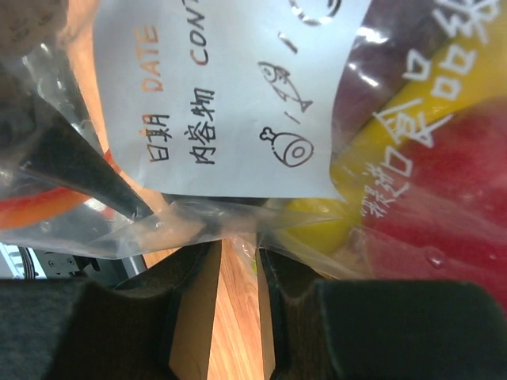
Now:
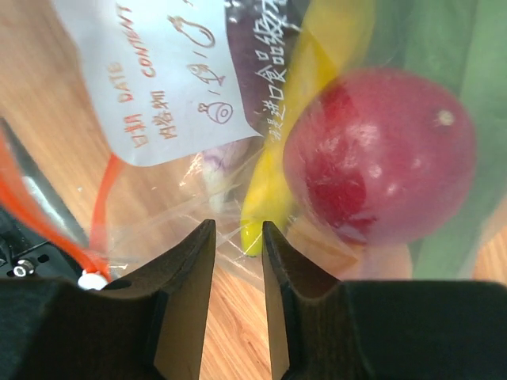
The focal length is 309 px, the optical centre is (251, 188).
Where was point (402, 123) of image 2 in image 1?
out of view
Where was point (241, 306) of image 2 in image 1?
hidden
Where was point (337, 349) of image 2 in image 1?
on the gripper
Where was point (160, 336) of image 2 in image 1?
on the gripper
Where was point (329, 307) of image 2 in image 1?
on the gripper
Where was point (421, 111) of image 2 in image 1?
out of view
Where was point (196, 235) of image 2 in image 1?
on the gripper
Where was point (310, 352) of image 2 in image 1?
on the gripper
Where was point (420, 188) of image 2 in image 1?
out of view
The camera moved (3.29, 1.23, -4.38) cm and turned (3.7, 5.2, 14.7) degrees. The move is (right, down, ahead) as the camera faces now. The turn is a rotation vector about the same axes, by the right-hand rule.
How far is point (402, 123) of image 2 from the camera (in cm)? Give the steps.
In image 1: out of view, so can't triangulate
Depth ≈ 10.3 cm
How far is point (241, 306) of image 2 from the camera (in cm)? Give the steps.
In image 1: hidden, so can't triangulate
Depth ≈ 25.3 cm
